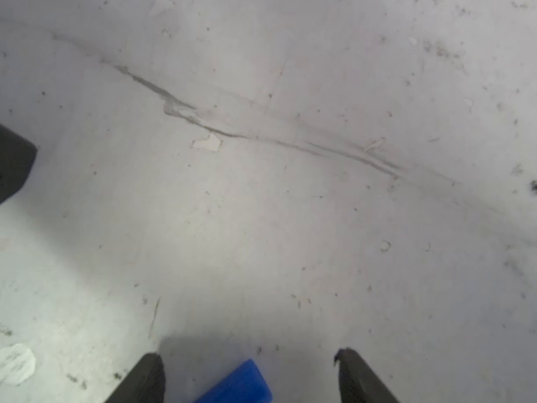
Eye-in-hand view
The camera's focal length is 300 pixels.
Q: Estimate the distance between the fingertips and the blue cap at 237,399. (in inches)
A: 0.4 inches
